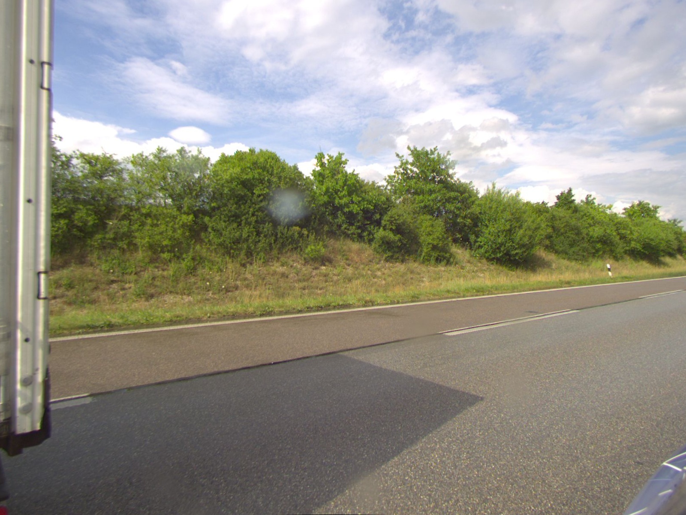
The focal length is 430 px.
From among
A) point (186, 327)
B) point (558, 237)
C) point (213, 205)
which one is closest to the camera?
point (186, 327)

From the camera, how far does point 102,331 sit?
8.07 meters

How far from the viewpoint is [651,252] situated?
52.4 m

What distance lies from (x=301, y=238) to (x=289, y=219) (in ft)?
4.05

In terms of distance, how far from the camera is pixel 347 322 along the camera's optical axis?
9159mm

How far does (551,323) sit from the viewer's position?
932 cm

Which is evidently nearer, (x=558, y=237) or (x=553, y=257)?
(x=553, y=257)

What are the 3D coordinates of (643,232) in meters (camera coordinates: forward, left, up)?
(51.75, -35.95, 2.85)

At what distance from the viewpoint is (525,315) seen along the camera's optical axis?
409 inches

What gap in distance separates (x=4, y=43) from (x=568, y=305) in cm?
1384

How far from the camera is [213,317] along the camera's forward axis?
9.41m

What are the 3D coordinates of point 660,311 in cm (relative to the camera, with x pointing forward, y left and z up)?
(1137, -834, -137)

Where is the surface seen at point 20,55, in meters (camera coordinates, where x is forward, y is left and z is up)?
(1.39, 1.08, 0.65)

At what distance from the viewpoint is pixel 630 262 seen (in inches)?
1792

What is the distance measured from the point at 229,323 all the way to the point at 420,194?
896 inches

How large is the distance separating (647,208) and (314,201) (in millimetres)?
57177

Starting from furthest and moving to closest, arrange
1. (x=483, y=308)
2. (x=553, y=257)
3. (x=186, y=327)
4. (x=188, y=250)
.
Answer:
(x=553, y=257)
(x=188, y=250)
(x=483, y=308)
(x=186, y=327)

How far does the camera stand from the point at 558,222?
131 feet

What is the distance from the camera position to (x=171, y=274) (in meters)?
15.1

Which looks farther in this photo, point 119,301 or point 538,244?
point 538,244

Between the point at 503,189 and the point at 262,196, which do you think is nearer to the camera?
the point at 262,196

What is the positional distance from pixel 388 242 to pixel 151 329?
17.4 m

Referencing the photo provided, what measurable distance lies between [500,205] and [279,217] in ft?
57.4
